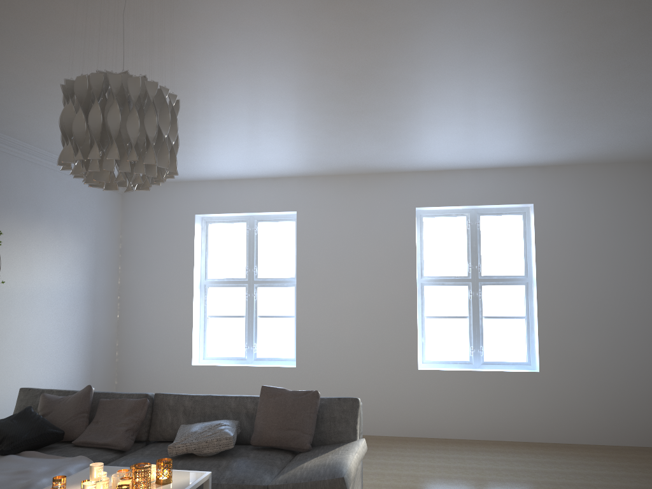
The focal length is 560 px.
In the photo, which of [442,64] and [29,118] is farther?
[29,118]

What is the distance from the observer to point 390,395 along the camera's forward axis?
592cm

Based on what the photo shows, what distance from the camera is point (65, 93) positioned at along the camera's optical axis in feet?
5.59

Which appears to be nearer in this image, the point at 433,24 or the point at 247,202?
the point at 433,24

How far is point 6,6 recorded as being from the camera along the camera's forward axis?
271 cm

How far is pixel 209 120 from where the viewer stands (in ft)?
14.4

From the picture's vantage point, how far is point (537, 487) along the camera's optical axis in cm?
423

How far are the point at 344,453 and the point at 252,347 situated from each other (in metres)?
3.26

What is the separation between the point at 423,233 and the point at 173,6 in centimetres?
410

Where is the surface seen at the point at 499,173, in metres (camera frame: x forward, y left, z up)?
(5.92, -1.82, 0.84)

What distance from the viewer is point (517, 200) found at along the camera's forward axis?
586 centimetres

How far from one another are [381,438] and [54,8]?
473cm

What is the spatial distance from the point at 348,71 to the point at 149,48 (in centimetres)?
116

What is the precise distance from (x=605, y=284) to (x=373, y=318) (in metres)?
2.34

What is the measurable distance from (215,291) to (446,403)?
2888 millimetres

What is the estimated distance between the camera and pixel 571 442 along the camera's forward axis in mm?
5559

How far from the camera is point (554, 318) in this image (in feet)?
18.7

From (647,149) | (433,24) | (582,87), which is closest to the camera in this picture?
(433,24)

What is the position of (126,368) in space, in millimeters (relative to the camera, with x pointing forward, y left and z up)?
(6493, 2295, -1321)

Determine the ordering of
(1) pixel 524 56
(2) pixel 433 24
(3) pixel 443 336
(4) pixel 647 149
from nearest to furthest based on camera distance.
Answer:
(2) pixel 433 24 < (1) pixel 524 56 < (4) pixel 647 149 < (3) pixel 443 336

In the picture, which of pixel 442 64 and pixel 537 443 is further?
pixel 537 443

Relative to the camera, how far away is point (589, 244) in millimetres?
5689

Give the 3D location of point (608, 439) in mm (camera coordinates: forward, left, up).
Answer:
(5500, -2751, -1808)
